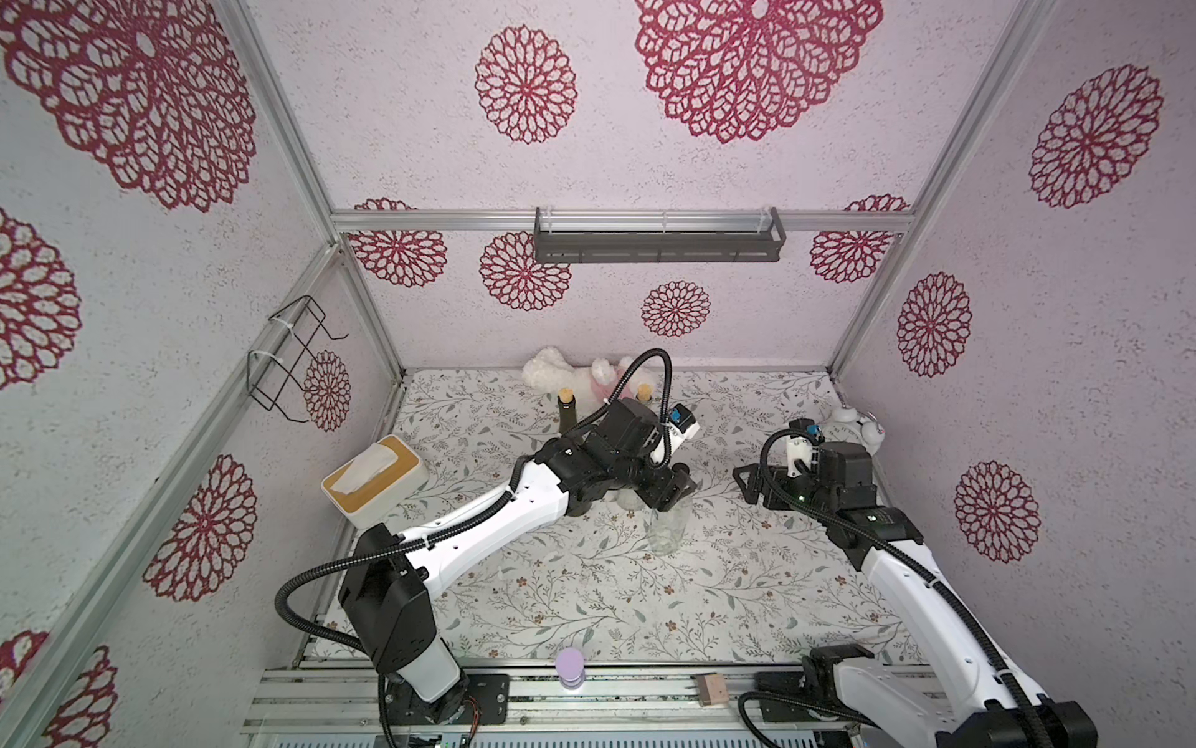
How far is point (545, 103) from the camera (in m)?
0.800
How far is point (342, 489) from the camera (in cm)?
93.7
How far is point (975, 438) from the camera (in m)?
0.837
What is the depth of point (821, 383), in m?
1.216
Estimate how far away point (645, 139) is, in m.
0.843
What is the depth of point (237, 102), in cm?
72.3
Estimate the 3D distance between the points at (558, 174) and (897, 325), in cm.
81.0
